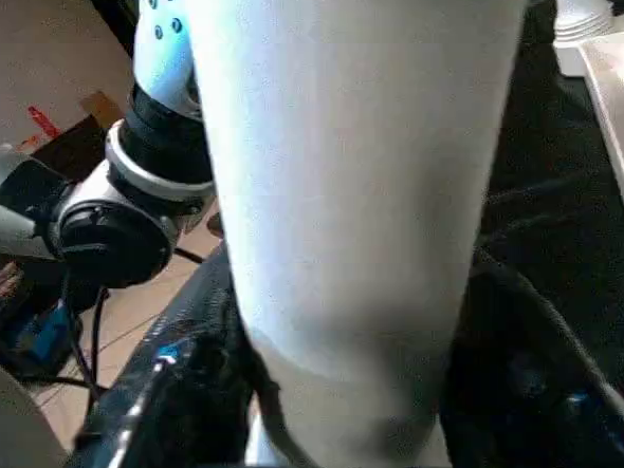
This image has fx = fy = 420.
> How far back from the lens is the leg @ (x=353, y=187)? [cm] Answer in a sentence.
The leg @ (x=353, y=187) sits 5.1cm from the camera.
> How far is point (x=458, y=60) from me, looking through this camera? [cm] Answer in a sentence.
In this image, the depth of point (x=458, y=60) is roughly 4.4cm.
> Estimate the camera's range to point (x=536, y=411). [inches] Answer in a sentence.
Along the camera's viewing axis, point (x=536, y=411) is 2.5in out.
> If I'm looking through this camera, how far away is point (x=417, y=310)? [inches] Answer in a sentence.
From the viewpoint of this photo, point (x=417, y=310) is 2.5in away.
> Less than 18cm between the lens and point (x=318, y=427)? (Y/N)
Y
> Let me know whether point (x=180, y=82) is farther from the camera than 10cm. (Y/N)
Y
